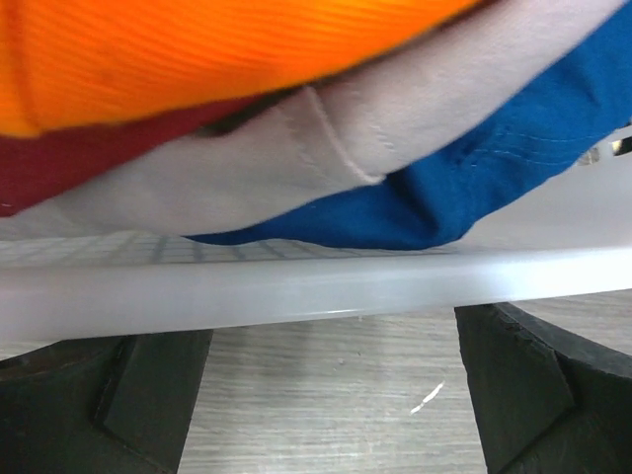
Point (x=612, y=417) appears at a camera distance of 6.1 cm.
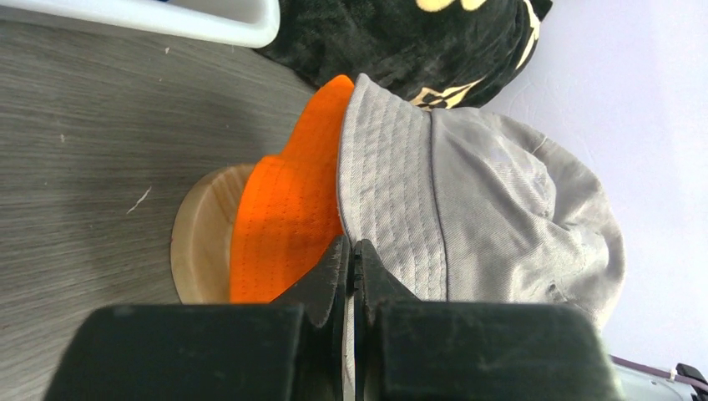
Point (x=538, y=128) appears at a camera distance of 76.6 cm.
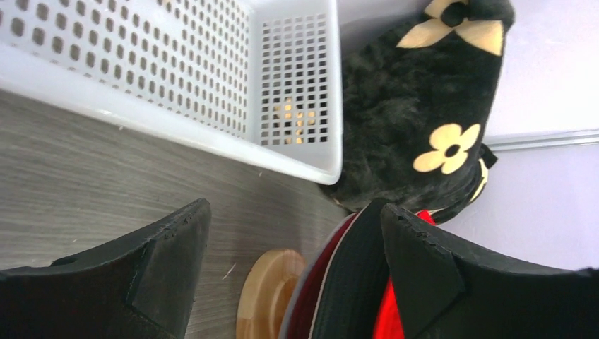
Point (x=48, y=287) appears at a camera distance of 5.3 cm.
